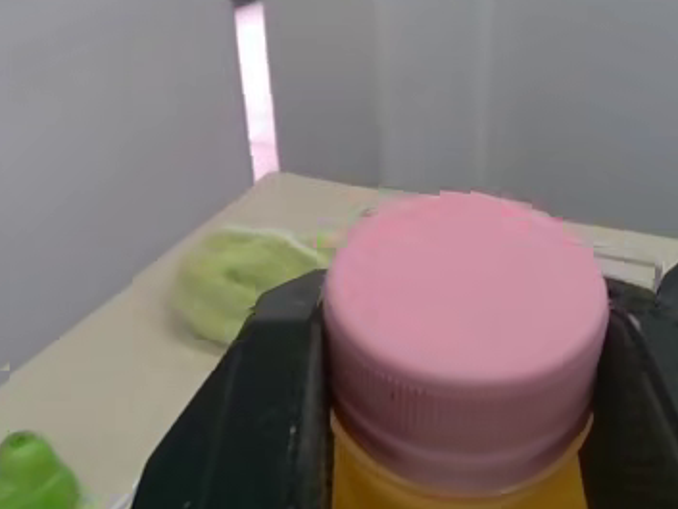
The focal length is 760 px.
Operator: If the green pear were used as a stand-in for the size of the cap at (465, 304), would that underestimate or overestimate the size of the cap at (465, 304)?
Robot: Overestimate
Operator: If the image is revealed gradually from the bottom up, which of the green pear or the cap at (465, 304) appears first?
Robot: The green pear
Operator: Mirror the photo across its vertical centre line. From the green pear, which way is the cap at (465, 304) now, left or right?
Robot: Left
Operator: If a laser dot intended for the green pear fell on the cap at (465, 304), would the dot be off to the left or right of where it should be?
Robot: Right
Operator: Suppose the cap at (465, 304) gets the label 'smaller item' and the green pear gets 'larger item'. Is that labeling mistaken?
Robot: No
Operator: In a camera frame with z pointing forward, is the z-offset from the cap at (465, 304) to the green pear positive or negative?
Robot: Positive
